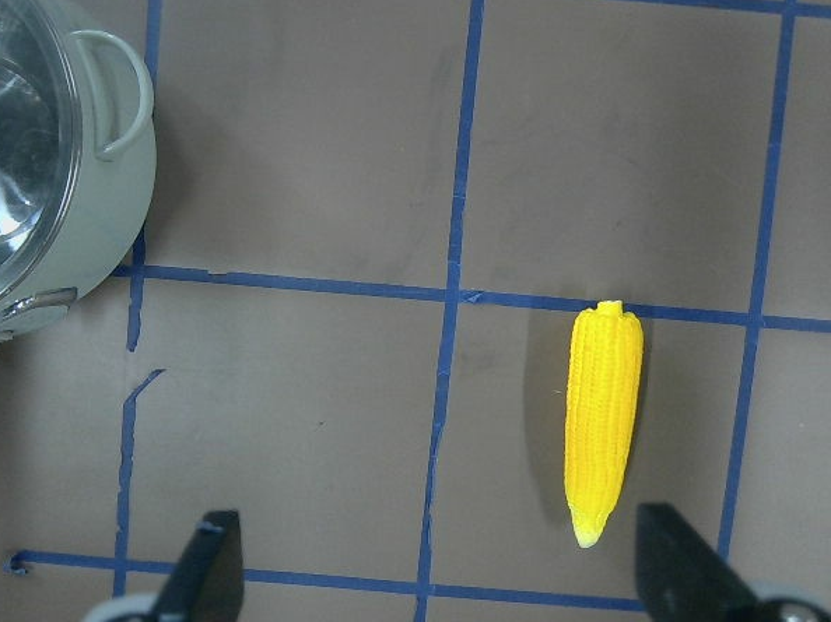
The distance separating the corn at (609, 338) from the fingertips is 33.0 cm.
